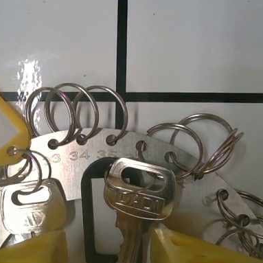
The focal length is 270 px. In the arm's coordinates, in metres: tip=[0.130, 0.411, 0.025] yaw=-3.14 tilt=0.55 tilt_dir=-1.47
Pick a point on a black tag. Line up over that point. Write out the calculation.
Black tag: pixel (89, 251)
Where the gripper would land: (110, 236)
Error right in the picture ≈ -0.008 m
Error up in the picture ≈ -0.006 m
Picture right, in the arm's axes = (cos(yaw), sin(yaw)) = (cos(-3.14), sin(-3.14)) = (-1.000, -0.002)
Picture up, in the arm's axes = (-sin(yaw), cos(yaw)) = (0.002, -1.000)
Move = error right × picture right + error up × picture up = -0.008 × (-1.000, -0.002) + (-0.006) × (0.002, -1.000) = (0.008, 0.006) m
New position = tip + move = (0.130, 0.411) + (0.008, 0.006) = (0.138, 0.417) m
Distance to move = √(0.008² + 0.006²) = 0.010 m
Lined up before the move (within 0.02 m)? 0.010 < 0.02, so yes
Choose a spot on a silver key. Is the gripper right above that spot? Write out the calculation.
Silver key: pixel (139, 200)
Where the gripper would land: (110, 236)
Error right in the picture ≈ 0.011 m
Error up in the picture ≈ 0.014 m
Picture right, in the arm's axes = (cos(yaw), sin(yaw)) = (cos(-3.14), sin(-3.14)) = (-1.000, -0.002)
Picture up, in the arm's axes = (-sin(yaw), cos(yaw)) = (0.002, -1.000)
Move = error right × picture right + error up × picture up = 0.011 × (-1.000, -0.002) + 0.014 × (0.002, -1.000) = (-0.011, -0.014) m
New position = tip + move = (0.130, 0.411) + (-0.011, -0.014) = (0.119, 0.397) m
Distance to move = √((-0.011)² + (-0.014)²) = 0.018 m
Lined up (within 0.02 m)? 0.018 < 0.02, so yes
